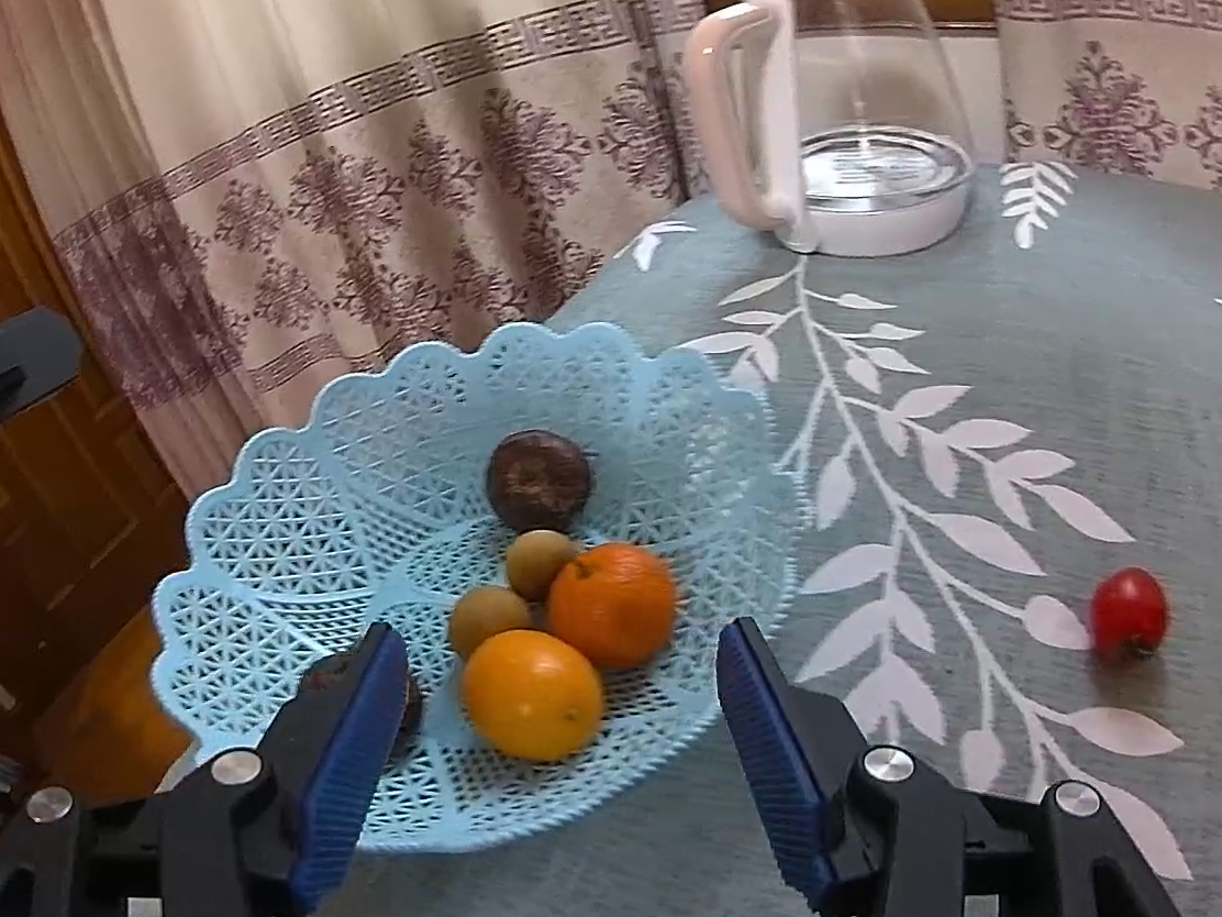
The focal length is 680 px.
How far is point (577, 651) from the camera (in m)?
0.187
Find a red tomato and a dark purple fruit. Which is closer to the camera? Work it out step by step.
Red tomato: pixel (1132, 600), depth ≈ 14.2 cm
Dark purple fruit: pixel (541, 476), depth ≈ 25.7 cm
Depths: 14.2 < 25.7
Closer to the camera: red tomato
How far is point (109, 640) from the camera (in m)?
1.496
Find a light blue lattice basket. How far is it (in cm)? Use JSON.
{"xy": [345, 521], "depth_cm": 27.4}
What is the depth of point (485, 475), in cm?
26.7
